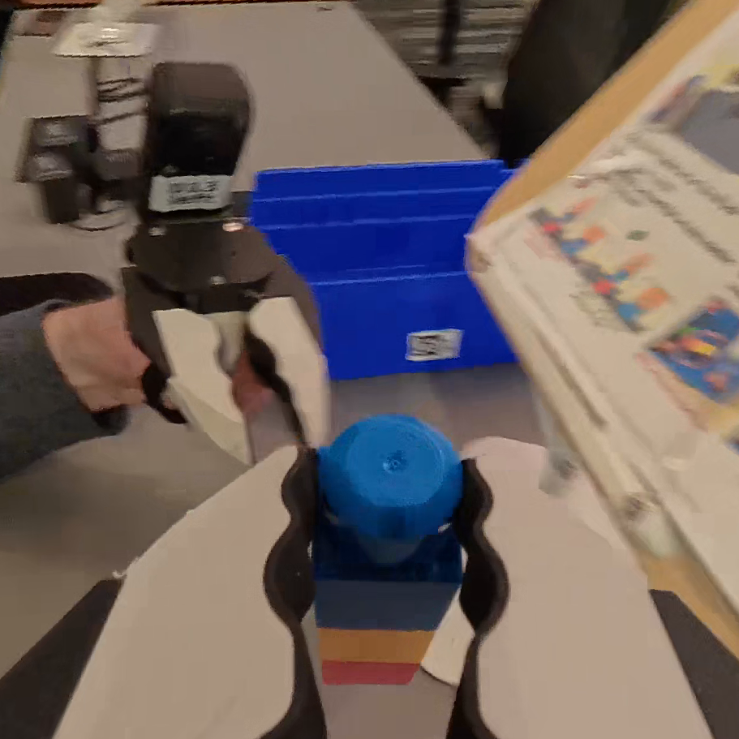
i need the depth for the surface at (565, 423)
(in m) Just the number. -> 0.293
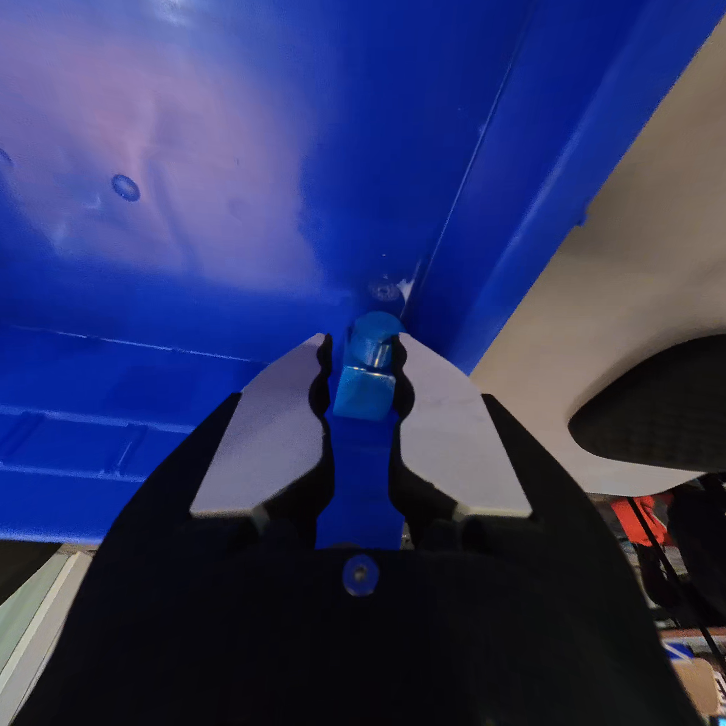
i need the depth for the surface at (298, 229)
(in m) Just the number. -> 0.133
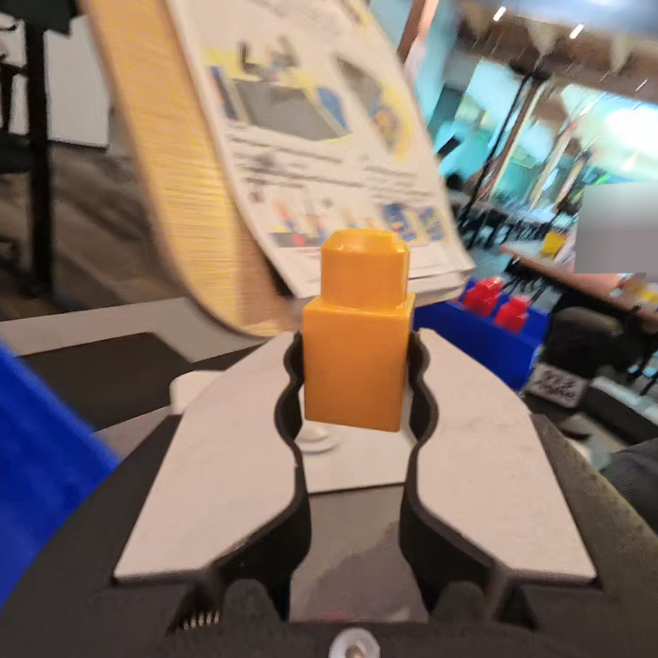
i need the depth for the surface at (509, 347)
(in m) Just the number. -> 0.548
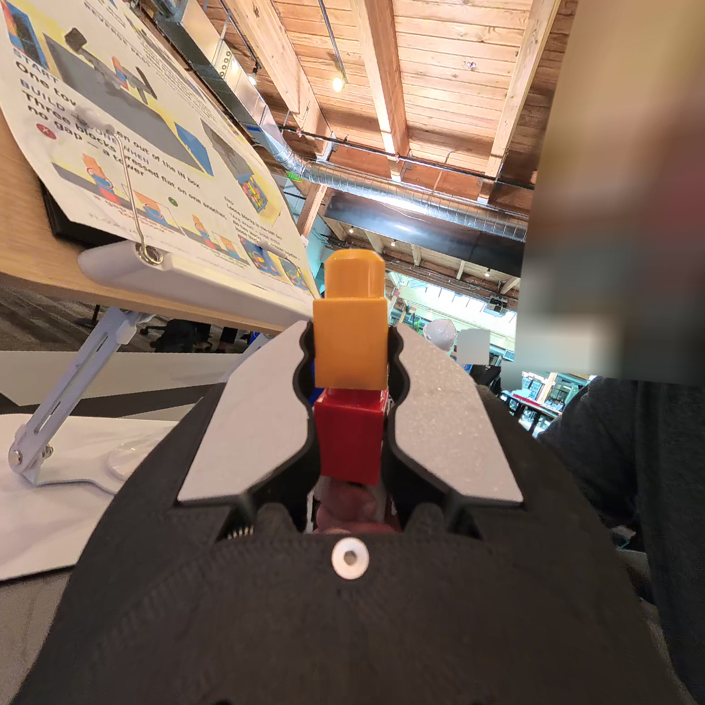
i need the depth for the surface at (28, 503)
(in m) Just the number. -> 0.184
